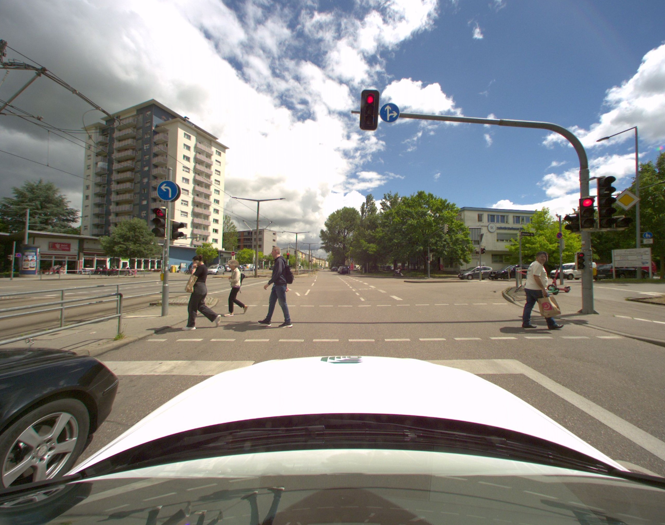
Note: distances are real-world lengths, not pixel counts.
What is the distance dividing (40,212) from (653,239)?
8943 centimetres

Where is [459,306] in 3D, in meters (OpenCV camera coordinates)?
(4.36, 1.48, 8.45)

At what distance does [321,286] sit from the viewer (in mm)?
17662

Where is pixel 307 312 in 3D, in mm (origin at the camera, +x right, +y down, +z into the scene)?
(-733, 1550, 7867)

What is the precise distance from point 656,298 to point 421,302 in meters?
10.3

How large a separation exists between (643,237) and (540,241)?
21.7 m

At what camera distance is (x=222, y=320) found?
617 cm

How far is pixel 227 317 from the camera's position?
6490 mm

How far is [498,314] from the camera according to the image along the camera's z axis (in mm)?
6949

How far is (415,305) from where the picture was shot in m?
8.84

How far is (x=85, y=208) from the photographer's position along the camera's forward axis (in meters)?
70.3

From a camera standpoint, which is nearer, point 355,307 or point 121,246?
point 355,307

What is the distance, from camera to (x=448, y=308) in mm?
8237

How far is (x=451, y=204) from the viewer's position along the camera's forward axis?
3480 cm

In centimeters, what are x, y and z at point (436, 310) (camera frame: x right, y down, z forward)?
(327, 148, 772)

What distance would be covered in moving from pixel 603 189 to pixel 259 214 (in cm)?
3020

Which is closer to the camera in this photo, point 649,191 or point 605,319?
point 605,319

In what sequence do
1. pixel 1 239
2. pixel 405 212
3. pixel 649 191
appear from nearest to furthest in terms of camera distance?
pixel 649 191
pixel 405 212
pixel 1 239

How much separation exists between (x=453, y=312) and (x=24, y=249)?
49.8 meters

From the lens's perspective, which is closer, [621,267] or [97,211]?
[621,267]

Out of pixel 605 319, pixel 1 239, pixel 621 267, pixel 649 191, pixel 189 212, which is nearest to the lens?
pixel 605 319

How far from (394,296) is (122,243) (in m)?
45.8

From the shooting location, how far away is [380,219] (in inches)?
1832
